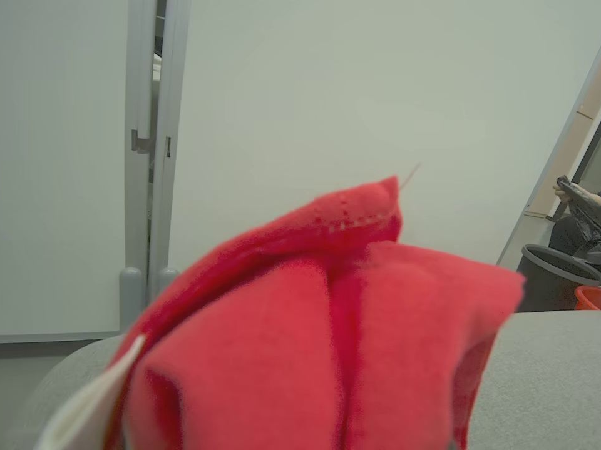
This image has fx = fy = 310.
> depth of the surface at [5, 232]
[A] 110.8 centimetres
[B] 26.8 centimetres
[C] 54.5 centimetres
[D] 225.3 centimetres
[C]
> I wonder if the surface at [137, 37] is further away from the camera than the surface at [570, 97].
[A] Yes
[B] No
[B]
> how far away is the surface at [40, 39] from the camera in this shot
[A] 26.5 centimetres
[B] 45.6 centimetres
[B]
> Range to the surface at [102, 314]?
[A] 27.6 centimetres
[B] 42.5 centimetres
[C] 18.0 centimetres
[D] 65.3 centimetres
[D]
